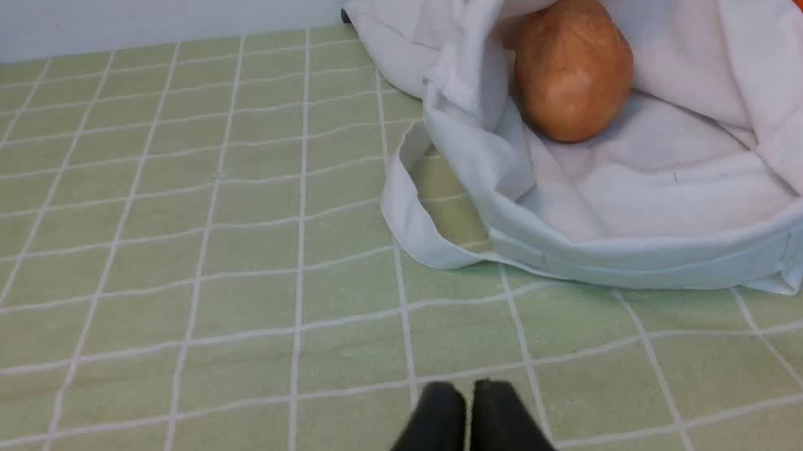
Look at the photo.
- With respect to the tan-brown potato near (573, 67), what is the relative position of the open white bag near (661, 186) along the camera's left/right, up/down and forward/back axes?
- right 4 centimetres, down 6 centimetres, back 1 centimetre
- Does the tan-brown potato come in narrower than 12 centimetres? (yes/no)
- yes
